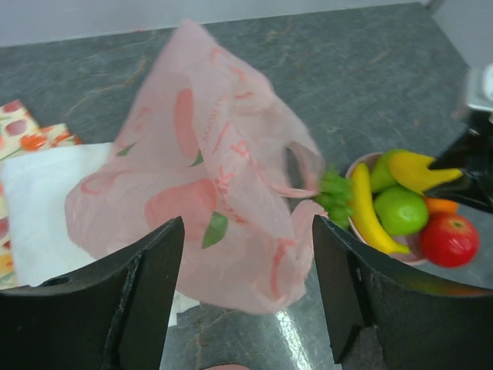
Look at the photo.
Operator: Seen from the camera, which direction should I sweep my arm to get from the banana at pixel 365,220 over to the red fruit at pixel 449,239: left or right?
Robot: right
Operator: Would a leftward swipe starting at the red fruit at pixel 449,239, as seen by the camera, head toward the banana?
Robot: yes
